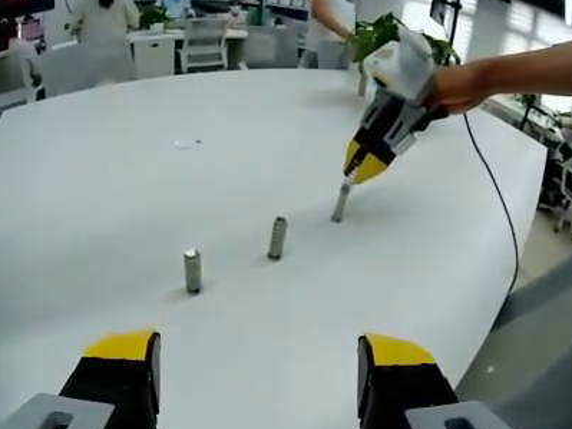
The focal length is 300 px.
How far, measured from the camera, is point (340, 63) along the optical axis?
1.534 meters

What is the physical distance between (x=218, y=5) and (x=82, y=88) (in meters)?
4.971

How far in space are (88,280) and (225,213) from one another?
0.672 feet

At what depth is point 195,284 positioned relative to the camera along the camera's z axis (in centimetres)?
29.2

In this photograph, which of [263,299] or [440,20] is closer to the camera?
[263,299]

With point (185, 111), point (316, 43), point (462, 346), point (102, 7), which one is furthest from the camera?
point (102, 7)

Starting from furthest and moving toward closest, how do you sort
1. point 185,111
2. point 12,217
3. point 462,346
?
point 185,111
point 12,217
point 462,346

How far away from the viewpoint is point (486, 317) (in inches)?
12.46

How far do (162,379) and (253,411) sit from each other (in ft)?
0.266

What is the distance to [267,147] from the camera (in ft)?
1.968

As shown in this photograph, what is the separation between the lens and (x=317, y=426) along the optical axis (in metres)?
0.208

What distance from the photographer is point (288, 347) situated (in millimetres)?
268

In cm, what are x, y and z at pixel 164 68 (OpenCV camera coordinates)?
(-117.1, -141.7, 253.0)

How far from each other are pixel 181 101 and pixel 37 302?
0.684 metres

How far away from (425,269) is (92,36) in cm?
259.7

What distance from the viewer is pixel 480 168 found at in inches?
28.33

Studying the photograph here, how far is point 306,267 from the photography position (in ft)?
1.166

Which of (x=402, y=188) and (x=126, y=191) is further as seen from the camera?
(x=402, y=188)

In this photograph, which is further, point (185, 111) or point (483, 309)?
point (185, 111)

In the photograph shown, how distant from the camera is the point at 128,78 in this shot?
1.118 metres

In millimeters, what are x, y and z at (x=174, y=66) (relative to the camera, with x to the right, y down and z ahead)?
(-1096, -1462, 2607)

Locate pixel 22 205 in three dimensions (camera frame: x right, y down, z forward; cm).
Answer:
(-40.9, -0.7, 34.1)

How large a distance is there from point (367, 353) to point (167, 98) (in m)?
0.873
